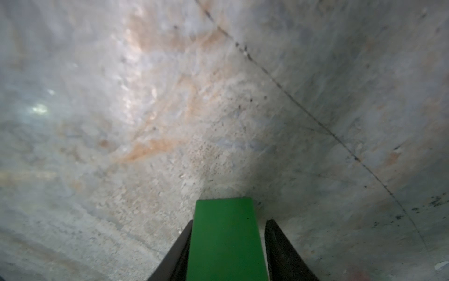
the dark green brick at pixel (225, 238) lateral offset from jaws:
left by 0.2 centimetres
the dark green brick at pixel (225, 238) range from camera:
7.3 centimetres
